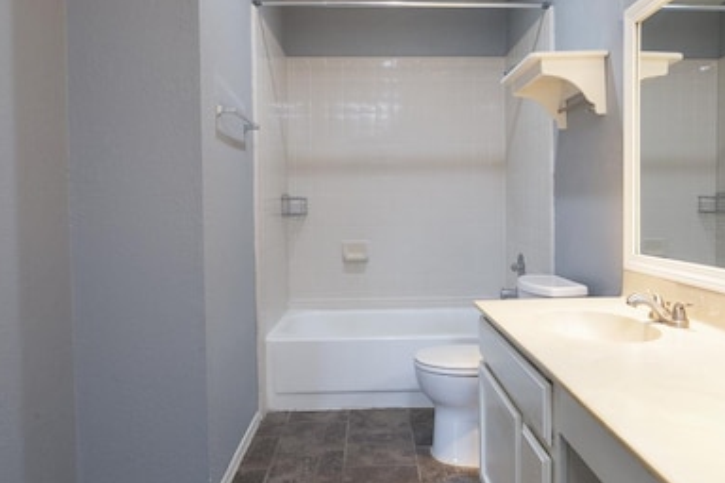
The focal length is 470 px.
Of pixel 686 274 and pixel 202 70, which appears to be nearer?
pixel 686 274

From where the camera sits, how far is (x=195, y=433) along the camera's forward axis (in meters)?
1.79

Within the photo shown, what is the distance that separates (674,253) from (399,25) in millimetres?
2537

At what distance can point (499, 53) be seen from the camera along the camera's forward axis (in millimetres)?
3261

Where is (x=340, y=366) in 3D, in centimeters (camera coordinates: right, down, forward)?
(-10, 68, 271)

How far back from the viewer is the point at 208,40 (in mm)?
1728

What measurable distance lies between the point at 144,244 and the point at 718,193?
181cm

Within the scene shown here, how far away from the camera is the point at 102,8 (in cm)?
164

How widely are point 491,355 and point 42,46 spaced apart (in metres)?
1.72

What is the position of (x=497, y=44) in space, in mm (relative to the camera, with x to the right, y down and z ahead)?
(982, -1433, 3248)

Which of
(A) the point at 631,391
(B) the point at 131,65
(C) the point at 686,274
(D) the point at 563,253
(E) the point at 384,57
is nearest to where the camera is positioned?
(A) the point at 631,391

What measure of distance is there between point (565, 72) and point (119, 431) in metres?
2.06

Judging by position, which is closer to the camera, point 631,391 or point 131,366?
point 631,391

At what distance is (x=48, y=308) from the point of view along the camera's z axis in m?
1.61

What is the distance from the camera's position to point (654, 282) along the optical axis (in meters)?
1.47

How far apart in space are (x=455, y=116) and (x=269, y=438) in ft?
7.72

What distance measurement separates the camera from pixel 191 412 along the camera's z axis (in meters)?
1.78

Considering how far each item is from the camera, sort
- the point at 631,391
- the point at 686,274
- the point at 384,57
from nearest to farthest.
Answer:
the point at 631,391
the point at 686,274
the point at 384,57

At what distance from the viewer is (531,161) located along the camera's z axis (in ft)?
8.68

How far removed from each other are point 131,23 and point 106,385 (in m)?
1.25

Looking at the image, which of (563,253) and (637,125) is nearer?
(637,125)

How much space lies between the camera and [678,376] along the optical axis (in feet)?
3.05

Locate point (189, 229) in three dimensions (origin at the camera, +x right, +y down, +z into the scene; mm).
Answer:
(-589, -53, 1709)
